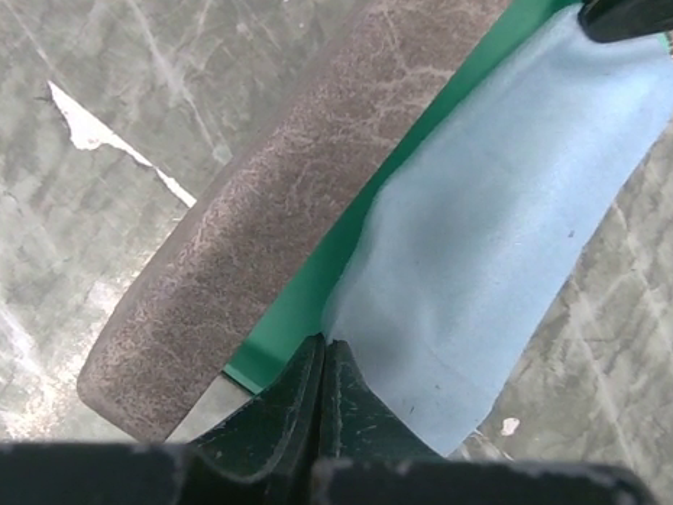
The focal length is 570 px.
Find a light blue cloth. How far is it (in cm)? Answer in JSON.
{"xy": [476, 230], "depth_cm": 16.0}
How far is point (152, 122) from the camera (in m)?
0.16
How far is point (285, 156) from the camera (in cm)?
8.7
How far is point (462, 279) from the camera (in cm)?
16.0
